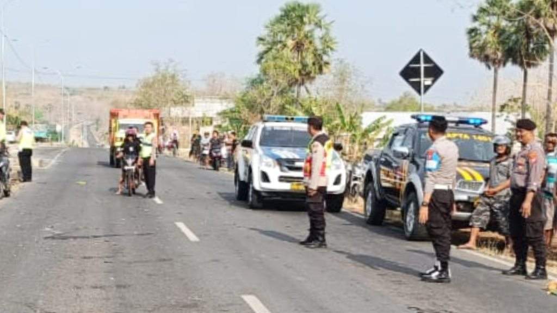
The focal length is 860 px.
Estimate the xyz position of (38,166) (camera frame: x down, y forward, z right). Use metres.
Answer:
(0.40, 35.81, -10.04)

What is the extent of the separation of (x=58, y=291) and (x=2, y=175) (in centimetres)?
1143

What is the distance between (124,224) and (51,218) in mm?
1773

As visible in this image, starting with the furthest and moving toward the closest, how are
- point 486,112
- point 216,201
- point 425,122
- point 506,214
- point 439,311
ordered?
1. point 486,112
2. point 216,201
3. point 425,122
4. point 506,214
5. point 439,311

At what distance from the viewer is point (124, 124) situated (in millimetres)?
35500

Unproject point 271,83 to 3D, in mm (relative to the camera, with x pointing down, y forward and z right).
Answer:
(-4085, 48188, -413)

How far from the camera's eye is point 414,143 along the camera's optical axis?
1462 centimetres

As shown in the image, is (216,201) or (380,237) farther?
(216,201)

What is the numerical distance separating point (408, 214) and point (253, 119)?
3564 cm

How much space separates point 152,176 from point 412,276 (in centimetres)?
1084

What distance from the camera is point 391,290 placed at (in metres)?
9.32

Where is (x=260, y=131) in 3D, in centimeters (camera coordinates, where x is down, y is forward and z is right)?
(-55, 1902, -39)

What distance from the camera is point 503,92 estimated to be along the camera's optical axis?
2656 centimetres

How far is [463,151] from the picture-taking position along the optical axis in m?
14.4

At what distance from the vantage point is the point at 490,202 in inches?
507

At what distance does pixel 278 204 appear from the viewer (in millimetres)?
19875

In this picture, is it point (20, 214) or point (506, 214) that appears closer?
point (506, 214)

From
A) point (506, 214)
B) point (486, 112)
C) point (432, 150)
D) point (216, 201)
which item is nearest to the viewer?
point (432, 150)

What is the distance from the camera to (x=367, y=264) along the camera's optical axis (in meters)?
11.2

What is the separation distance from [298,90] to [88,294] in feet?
121

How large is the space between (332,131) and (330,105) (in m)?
10.7

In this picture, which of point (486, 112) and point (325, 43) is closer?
point (325, 43)

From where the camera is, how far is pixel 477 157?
1437 cm
